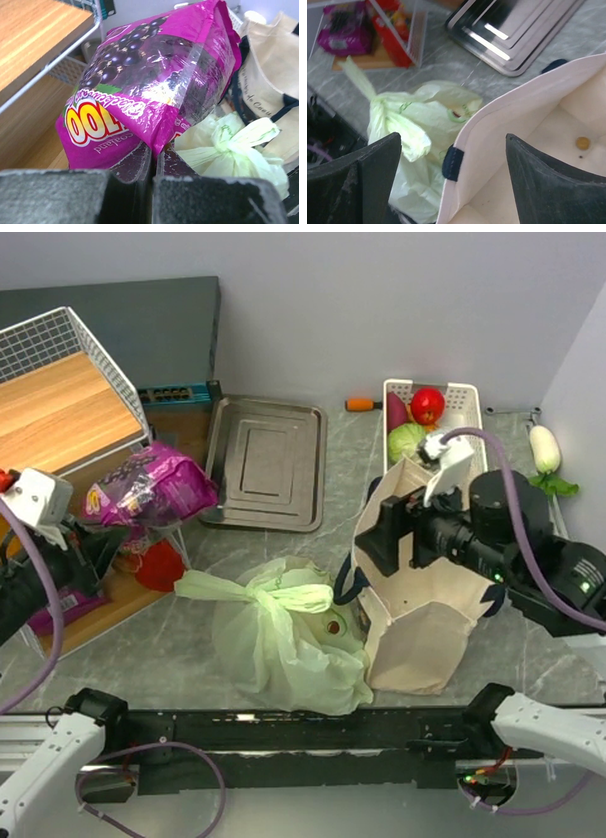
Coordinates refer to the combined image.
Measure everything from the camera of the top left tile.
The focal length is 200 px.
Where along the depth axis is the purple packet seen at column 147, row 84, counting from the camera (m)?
0.118
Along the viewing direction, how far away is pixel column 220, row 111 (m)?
0.610
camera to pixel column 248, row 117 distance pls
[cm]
45.8
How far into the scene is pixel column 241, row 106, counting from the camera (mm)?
475
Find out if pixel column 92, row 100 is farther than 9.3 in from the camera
No.
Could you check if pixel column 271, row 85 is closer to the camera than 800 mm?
Yes.
